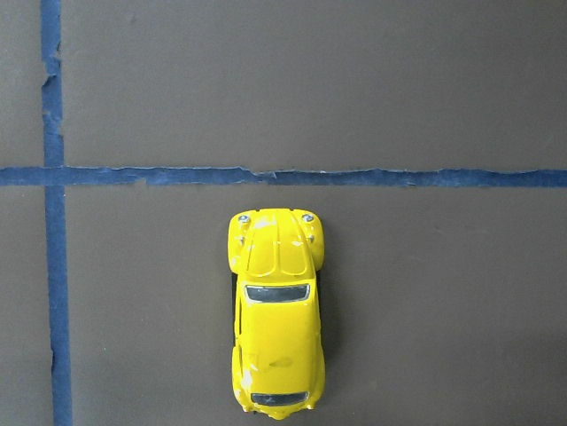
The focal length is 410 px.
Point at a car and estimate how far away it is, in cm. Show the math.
Location: (276, 244)
Opposite edges: (234, 314), (319, 313)
Apparent size = √((319 − 234)² + (314 − 313)²) = 85 px
True size ≈ 4.1 cm
Distance from the camera = focal length × true size ÷ apparent size = 410 × 4.1 ÷ 85 = 19.8 cm
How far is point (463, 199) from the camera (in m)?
0.227
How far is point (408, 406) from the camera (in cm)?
23.1
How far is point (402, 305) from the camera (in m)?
0.228
